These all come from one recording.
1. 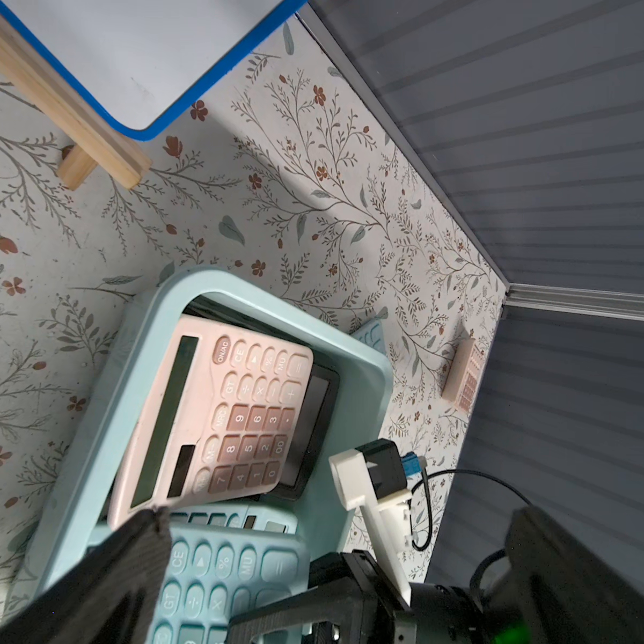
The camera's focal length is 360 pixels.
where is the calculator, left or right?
left
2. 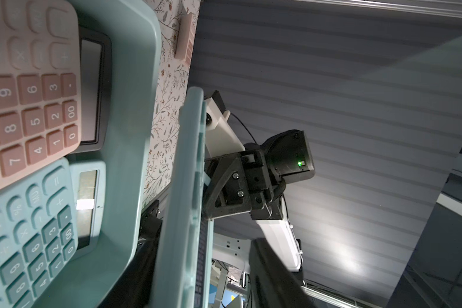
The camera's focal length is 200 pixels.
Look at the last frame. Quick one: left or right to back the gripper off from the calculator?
right
